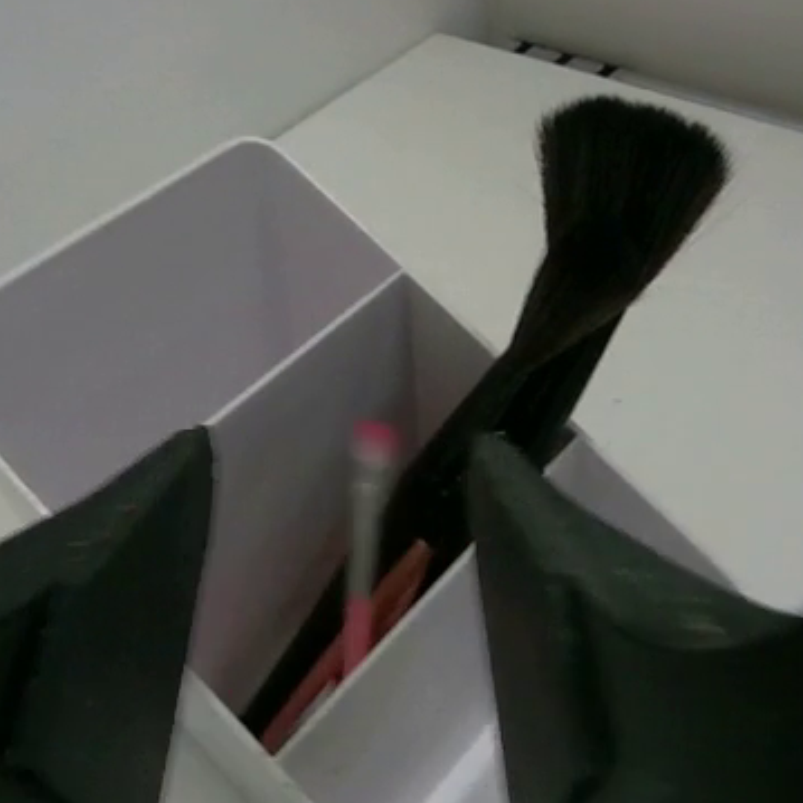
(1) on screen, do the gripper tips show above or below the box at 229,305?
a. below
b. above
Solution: a.
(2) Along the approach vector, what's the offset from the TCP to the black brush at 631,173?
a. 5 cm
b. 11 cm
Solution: a.
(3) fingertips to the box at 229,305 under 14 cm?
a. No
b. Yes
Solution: b.
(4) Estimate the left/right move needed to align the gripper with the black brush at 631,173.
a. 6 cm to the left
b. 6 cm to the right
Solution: b.
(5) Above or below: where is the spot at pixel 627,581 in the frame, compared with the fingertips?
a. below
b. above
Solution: a.
